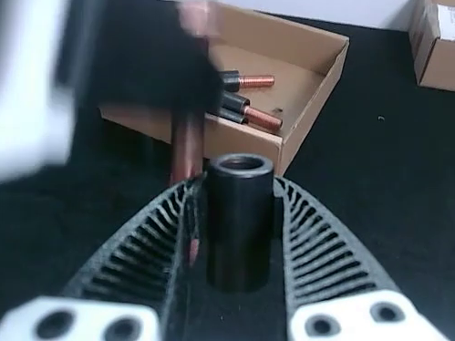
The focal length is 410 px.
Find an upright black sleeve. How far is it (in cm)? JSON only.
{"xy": [237, 222], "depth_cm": 12.3}
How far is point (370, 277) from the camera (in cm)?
9.2
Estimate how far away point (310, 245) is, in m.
0.10
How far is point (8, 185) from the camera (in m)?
0.27
